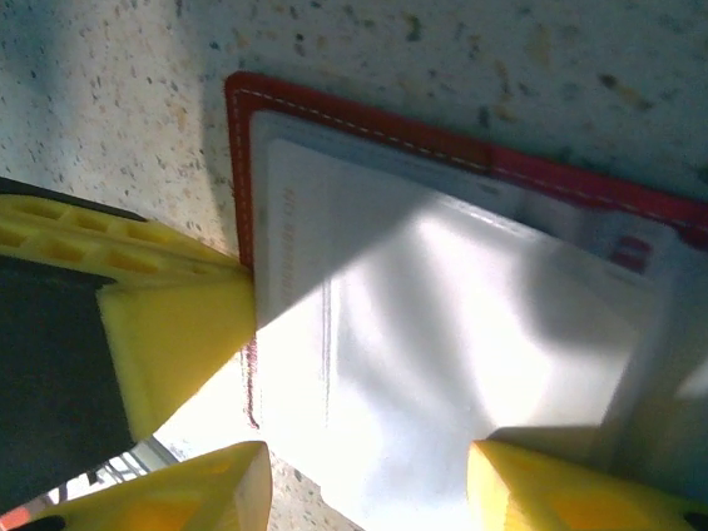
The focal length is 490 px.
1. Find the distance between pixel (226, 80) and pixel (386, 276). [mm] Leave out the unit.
55
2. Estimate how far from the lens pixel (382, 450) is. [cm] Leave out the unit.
11
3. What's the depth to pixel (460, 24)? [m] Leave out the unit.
0.07
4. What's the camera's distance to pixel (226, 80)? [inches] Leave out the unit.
4
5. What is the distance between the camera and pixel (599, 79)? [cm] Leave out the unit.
6
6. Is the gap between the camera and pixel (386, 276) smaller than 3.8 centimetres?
Nope
